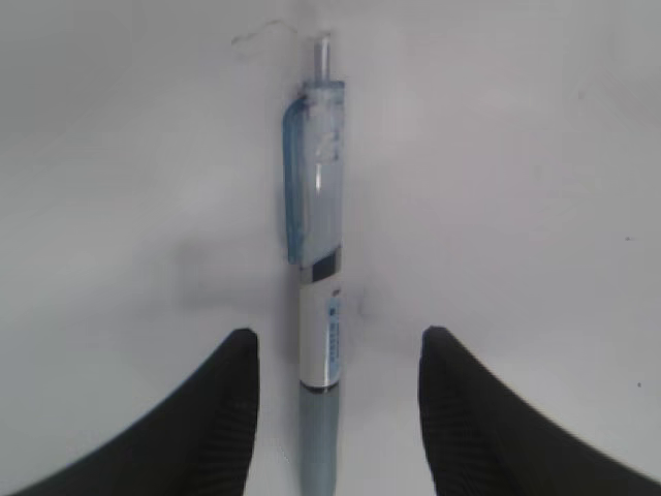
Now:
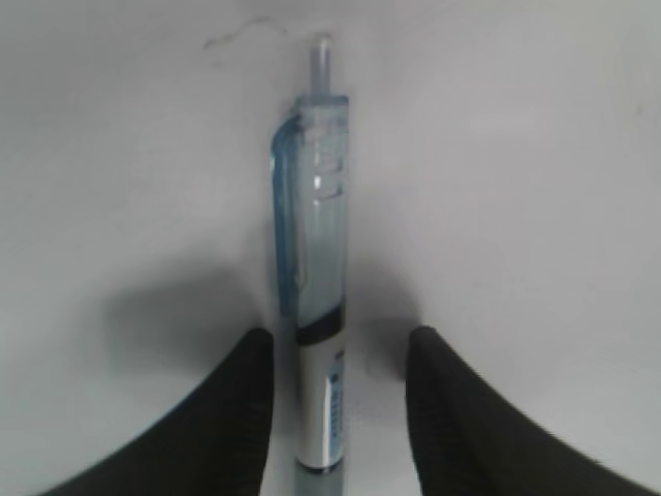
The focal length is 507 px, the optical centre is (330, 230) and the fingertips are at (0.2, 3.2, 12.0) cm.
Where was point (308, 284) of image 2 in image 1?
[310, 234]
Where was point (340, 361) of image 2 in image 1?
[337, 298]
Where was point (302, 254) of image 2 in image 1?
[306, 209]
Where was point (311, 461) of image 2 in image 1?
[313, 382]
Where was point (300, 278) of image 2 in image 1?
[304, 230]
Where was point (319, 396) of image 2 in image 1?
[319, 327]
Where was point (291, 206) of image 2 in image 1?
[298, 168]
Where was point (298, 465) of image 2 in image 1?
[302, 386]
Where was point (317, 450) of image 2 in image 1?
[318, 372]
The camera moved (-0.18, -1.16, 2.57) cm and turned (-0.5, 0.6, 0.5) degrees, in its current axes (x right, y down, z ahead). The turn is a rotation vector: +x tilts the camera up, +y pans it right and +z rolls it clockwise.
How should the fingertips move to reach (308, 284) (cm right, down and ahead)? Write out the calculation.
Match in image 1: (310, 234)
Lens distortion: small
Without the rotation = (310, 234) rotated by (0.5, -0.6, -0.5) degrees = (305, 230)
Shift in y = 230 − 284 = -54 px
Pixels from centre = 230 − 230 = 0 px
Depth = (focal length × move down − pixels from centre × move ahead) ÷ shift = (507 × (-1.16) − 0 × 2.57) ÷ (-54) = (-588.12 − 0) ÷ (-54) = -588.12 ÷ (-54) = 10.9 cm
Right of the camera = (x − centre x) × depth ÷ focal length = (308 − 330) × 10.9 ÷ 507 = -0.5 cm
Down from the camera = (y − centre y) × depth ÷ focal length = (284 − 230) × 10.9 ÷ 507 = 1.2 cm
From the fingertips = (right, down, depth) − fingertips = (-0.5, 1.2, 10.9) − (0.2, 3.2, 12.0) = (-0.7, -2.0, -1.1) cm
Would closing now pinch that exact spot? no
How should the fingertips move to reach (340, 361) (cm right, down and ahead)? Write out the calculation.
Match in image 1: (337, 298)
Lens distortion: small
Without the rotation = (337, 298) rotated by (0.5, -0.6, -0.5) degrees = (332, 293)
Shift in y = 293 − 361 = -68 px
Pixels from centre = 293 − 230 = 63 px
Depth = (focal length × move down − pixels from centre × move ahead) ÷ shift = (507 × (-1.16) − 63 × 2.57) ÷ (-68) = (-588.12 − 161.91) ÷ (-68) = -750.03 ÷ (-68) = 11.0 cm
Right of the camera = (x − centre x) × depth ÷ focal length = (340 − 330) × 11.0 ÷ 507 = 0.2 cm
Down from the camera = (y − centre y) × depth ÷ focal length = (361 − 230) × 11.0 ÷ 507 = 2.8 cm
From the fingertips = (right, down, depth) − fingertips = (0.2, 2.8, 11.0) − (0.2, 3.2, 12.0) = (0.0, -0.4, -1.0) cm
Would closing now pinch that exact spot? yes
